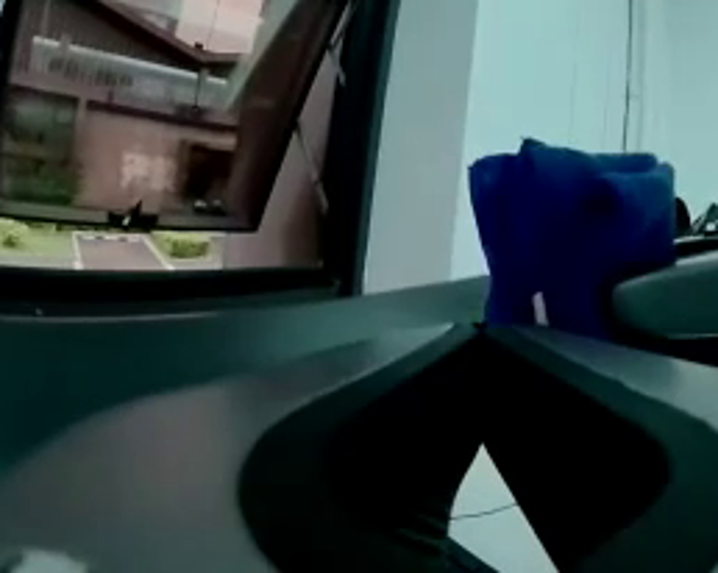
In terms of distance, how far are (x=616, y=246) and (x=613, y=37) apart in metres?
1.444

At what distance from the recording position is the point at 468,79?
676 millimetres

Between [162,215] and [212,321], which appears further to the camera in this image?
[162,215]

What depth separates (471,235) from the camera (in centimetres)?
79.2

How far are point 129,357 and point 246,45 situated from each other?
0.794 metres

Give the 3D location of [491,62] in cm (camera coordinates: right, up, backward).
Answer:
(24.2, 42.2, -70.2)

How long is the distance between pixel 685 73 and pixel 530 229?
1.872 m

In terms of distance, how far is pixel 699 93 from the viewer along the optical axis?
1.218 m

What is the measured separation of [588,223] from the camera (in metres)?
0.124

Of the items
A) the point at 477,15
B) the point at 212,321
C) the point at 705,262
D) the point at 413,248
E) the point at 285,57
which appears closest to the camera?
the point at 705,262

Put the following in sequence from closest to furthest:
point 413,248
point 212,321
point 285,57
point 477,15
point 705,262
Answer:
point 705,262 → point 212,321 → point 477,15 → point 413,248 → point 285,57

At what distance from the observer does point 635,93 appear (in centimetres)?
121.4

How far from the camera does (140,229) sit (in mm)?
1031

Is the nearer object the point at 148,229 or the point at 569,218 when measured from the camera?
the point at 569,218

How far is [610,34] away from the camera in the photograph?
3.449 ft

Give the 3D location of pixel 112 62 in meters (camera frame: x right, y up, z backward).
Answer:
(-0.550, 0.418, -0.798)

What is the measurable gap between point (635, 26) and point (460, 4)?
108.9 cm

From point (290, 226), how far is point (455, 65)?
2.010ft

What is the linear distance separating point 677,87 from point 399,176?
1.416 m

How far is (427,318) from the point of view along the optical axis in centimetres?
66.3

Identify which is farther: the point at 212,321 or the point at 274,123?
the point at 274,123

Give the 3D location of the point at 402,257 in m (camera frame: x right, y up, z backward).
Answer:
(0.085, 0.057, -0.874)

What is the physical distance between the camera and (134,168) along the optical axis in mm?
959
